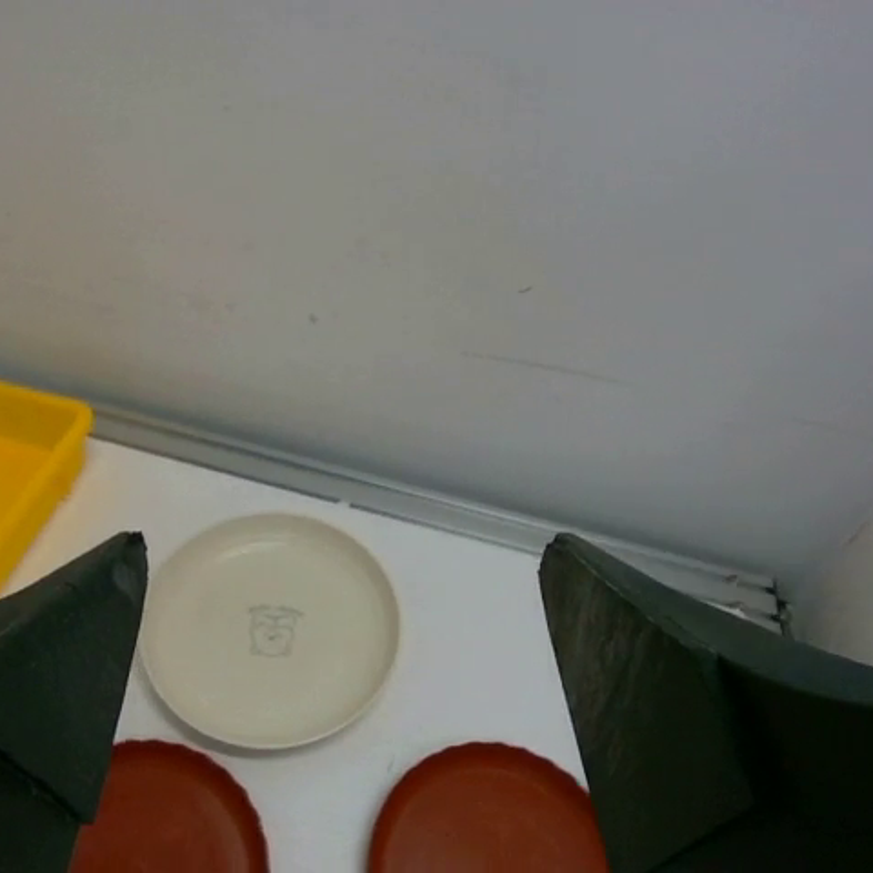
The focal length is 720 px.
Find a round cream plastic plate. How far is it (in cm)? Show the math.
Pixel: (268, 644)
Opposite edges: (252, 746), (288, 517)
Apparent size = √((288 − 252)² + (746 − 517)²) = 232 px
Actual size ≈ 18.9 cm
Depth = focal length × actual size ÷ apparent size = 720 × 18.9 ÷ 232 = 58.7 cm
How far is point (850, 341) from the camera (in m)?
0.516
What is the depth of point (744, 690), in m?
0.074
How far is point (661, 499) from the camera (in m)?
0.655
